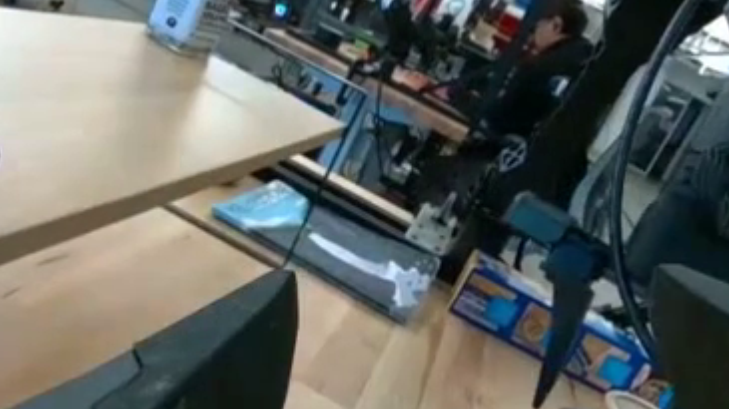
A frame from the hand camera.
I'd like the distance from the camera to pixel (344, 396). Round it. Roughly 46 centimeters.
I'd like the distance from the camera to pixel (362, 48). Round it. Roughly 259 centimeters.
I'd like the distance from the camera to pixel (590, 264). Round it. Roughly 32 centimeters.
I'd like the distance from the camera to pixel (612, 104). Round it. Roughly 61 centimeters.
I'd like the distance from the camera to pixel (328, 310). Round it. Roughly 56 centimeters.
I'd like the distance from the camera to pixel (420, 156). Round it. Roughly 271 centimeters.
